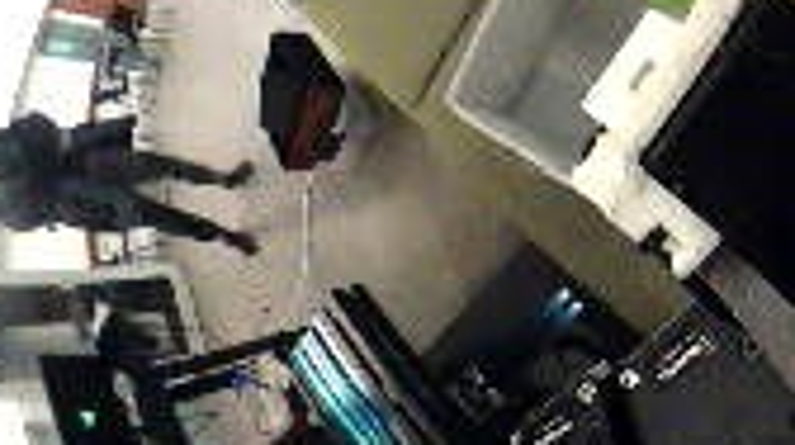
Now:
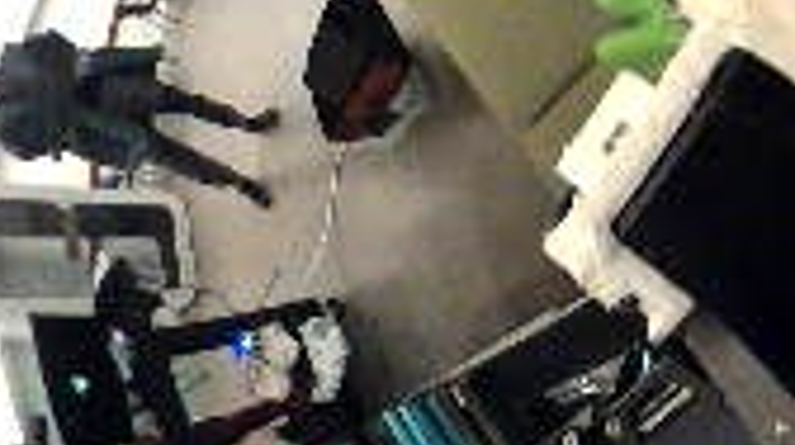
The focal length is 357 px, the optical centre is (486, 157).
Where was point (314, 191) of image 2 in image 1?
[291, 228]
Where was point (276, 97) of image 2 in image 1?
[246, 150]
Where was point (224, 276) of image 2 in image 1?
[227, 333]
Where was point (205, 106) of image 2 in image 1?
[183, 167]
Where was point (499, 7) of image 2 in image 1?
[384, 14]
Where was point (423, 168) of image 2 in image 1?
[376, 179]
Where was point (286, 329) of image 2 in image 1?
[279, 356]
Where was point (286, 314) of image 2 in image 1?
[278, 343]
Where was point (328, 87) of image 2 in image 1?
[281, 124]
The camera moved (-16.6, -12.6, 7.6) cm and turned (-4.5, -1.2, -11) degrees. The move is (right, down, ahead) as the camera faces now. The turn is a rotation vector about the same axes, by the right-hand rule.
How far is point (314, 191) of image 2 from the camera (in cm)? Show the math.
Match in image 1: (291, 228)
Lens distortion: too large to triangulate
Depth by eye ≈ 162.9 cm
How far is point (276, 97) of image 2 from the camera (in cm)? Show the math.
Match in image 1: (246, 150)
Lens distortion: too large to triangulate
Depth by eye ≈ 191.1 cm
